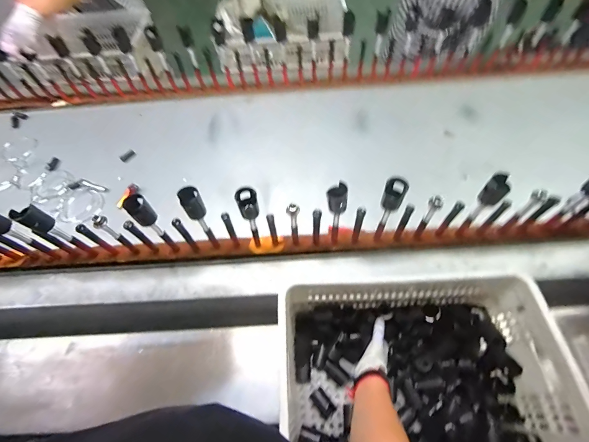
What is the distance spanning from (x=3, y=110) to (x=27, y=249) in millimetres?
777

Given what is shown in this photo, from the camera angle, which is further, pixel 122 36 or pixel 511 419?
pixel 122 36

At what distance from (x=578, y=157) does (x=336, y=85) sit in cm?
78.7

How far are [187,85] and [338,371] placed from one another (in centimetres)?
111.1

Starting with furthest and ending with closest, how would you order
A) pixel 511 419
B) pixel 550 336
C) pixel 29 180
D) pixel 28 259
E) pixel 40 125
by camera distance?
pixel 40 125, pixel 29 180, pixel 28 259, pixel 511 419, pixel 550 336

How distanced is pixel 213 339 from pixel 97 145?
2.589 ft

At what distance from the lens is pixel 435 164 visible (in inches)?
36.87

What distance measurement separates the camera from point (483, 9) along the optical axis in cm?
115.7

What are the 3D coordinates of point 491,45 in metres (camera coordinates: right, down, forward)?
(0.690, -0.613, 1.036)

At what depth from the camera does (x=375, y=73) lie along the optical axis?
1.097m

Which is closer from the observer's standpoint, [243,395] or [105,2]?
[243,395]

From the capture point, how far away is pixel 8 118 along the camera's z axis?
1140 millimetres

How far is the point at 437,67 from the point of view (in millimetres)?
1108

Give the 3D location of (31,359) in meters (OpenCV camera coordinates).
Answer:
(-0.746, 0.394, 0.841)

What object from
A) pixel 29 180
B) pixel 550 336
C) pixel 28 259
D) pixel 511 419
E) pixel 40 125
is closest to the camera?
pixel 550 336

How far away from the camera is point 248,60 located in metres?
1.117

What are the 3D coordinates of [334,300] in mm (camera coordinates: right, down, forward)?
(97, 194, 720)

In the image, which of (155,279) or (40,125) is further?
(40,125)

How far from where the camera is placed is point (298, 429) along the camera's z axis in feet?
2.271

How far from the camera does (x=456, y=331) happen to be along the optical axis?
74.0 centimetres

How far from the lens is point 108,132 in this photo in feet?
3.533

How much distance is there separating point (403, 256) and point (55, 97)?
4.737 feet

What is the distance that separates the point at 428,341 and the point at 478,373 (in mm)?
135
